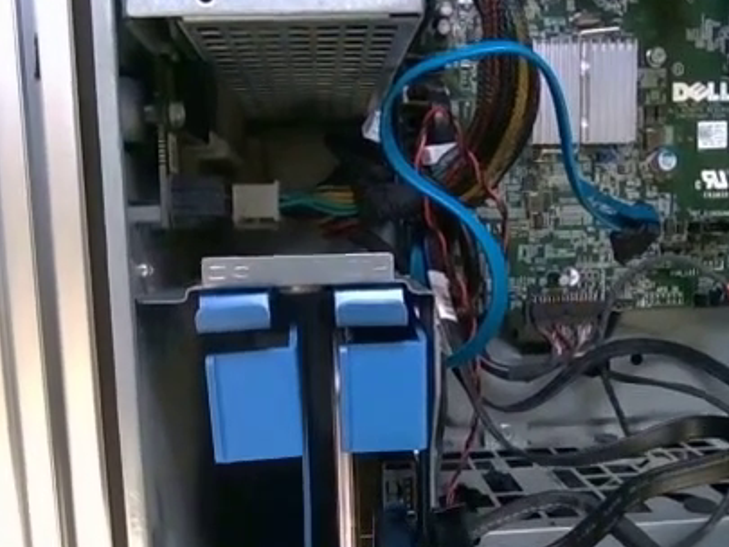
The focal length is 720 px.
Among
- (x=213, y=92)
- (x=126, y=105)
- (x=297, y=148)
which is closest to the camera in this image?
(x=126, y=105)

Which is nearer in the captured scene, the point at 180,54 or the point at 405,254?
the point at 180,54

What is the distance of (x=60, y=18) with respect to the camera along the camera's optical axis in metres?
0.300

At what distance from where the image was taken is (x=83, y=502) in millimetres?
310

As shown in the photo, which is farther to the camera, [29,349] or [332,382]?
[29,349]

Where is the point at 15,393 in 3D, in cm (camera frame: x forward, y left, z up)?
(30.5, 15.2, -5.2)

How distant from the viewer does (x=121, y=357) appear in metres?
0.152

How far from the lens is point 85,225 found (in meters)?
0.305

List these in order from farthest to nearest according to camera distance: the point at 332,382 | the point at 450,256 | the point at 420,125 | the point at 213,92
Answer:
1. the point at 420,125
2. the point at 450,256
3. the point at 213,92
4. the point at 332,382

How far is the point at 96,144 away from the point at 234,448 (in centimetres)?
7.4

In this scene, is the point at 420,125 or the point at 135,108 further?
the point at 420,125

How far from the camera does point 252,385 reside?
165 mm

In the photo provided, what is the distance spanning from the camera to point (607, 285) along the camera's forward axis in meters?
0.310

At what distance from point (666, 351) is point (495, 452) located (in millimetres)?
93

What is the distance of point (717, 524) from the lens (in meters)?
0.238

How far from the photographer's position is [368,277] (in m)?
0.166

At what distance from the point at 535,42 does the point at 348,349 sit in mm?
187

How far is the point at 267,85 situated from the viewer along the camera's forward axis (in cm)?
22.1

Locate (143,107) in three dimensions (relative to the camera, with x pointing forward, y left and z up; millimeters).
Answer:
(167, 51, 38)

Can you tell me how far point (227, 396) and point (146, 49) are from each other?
0.083 m

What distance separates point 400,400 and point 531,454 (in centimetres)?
15.4

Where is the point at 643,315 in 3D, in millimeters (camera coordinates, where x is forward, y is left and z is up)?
(321, -126, -19)

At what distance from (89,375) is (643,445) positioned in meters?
0.241
